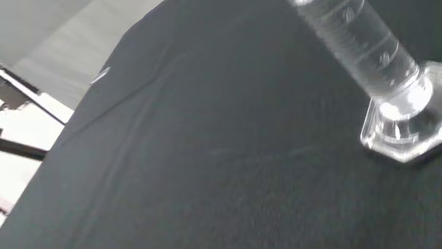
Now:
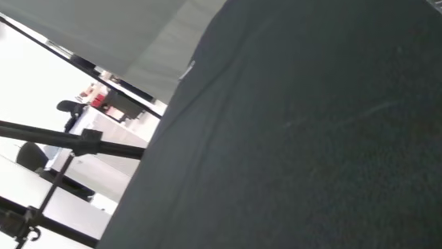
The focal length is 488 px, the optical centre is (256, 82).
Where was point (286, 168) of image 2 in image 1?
[214, 191]
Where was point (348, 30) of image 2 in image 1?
[278, 76]
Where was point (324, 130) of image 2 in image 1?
[252, 162]
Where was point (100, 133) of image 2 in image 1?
[0, 131]
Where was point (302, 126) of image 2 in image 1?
[230, 155]
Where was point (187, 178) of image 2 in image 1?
[102, 188]
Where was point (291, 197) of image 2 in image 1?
[219, 218]
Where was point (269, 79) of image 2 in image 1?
[197, 104]
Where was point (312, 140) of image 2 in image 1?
[240, 169]
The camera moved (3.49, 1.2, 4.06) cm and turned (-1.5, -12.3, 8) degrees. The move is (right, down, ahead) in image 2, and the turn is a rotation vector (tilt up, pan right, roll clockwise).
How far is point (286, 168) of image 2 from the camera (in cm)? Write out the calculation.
Match in image 1: (214, 191)
Lens distortion: small
With the camera's turn undone = (214, 191) rotated by (1.5, 12.3, -8) degrees = (334, 176)
Disparity in x = 334 - 286 = 48 px
Pixels from centre = 334 - 256 = 78 px
Depth = (focal length · move right - pixels from centre · move ahead) / disparity = (488 · 3.49 - 78 · 4.06) / 48 = (1703.12 - 316.68) / 48 = 1386.44 / 48 = 28.9 cm
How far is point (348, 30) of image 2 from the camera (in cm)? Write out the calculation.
Match in image 1: (278, 76)
Lens distortion: small
With the camera's turn undone = (278, 76) rotated by (1.5, 12.3, -8) degrees = (383, 52)
Disparity in x = 383 - 348 = 35 px
Pixels from centre = 383 - 256 = 127 px
Depth = (focal length · move right - pixels from centre · move ahead) / disparity = (488 · 3.49 - 127 · 4.06) / 35 = (1703.12 - 515.62) / 35 = 1187.5 / 35 = 33.9 cm
